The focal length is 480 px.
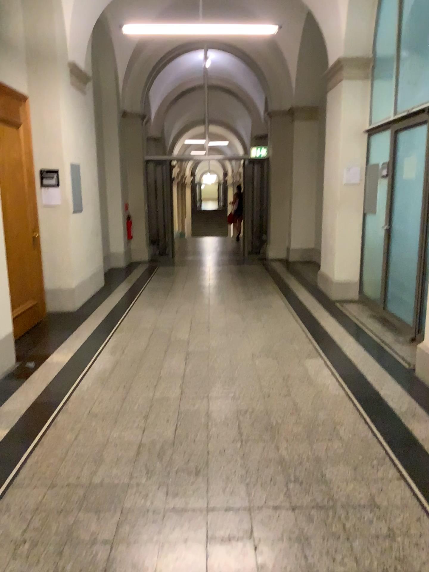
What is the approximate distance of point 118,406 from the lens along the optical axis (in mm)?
3293

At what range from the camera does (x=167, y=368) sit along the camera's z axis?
399 cm

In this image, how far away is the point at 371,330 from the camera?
16.4ft

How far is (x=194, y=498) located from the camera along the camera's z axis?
7.56ft

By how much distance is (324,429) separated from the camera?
117 inches

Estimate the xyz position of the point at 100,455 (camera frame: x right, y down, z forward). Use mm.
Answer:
(-638, 994, 2686)

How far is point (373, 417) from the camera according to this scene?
10.1 ft

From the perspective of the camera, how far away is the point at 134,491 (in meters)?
2.36

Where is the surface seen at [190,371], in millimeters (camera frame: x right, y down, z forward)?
(-196, 756, 3943)

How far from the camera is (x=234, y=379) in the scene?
3.75 m

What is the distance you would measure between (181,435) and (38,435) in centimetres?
88

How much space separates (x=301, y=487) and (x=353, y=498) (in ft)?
0.82

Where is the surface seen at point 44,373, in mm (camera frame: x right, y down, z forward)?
(-1379, 763, 3885)

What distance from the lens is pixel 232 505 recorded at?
88.7 inches

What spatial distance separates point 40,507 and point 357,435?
1.81 meters

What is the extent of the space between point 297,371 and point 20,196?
321 centimetres

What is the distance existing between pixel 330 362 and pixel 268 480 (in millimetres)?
1840
